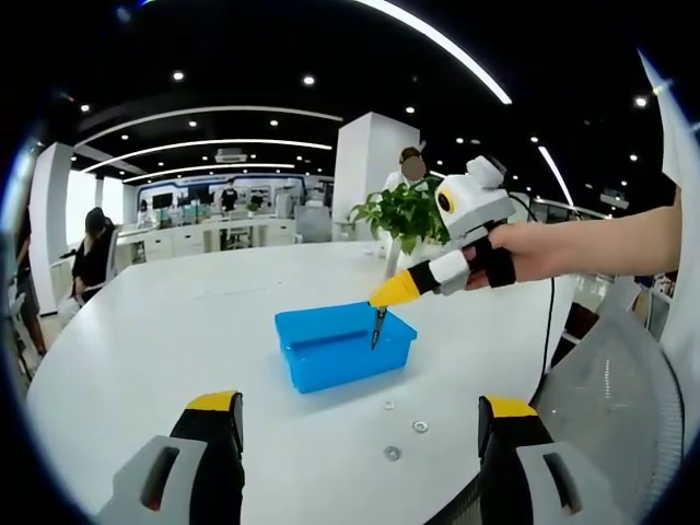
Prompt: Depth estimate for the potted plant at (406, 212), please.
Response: It's 27.4 inches away.

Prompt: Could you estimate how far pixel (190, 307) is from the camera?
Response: Depth: 16.0 inches.

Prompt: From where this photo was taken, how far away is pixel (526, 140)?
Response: That's 93.8 inches.

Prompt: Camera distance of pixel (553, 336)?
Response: I'd estimate 15.1 inches.

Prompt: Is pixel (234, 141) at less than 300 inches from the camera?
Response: yes

